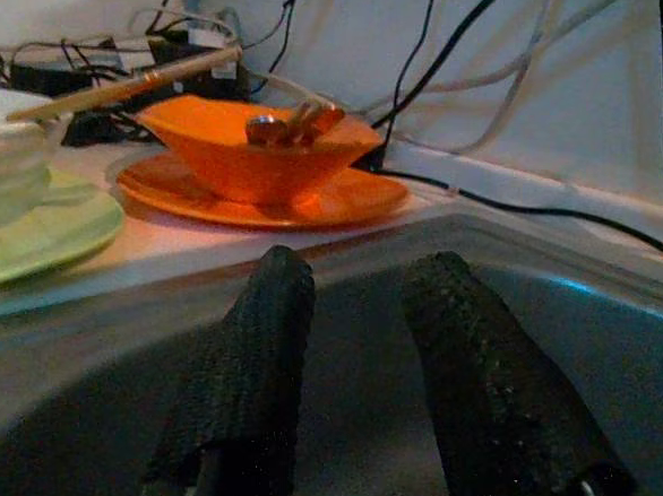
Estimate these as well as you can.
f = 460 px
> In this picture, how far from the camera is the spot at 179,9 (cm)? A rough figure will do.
about 75cm
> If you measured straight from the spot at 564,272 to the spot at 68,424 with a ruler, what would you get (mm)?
about 284mm
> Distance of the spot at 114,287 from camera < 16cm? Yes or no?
no
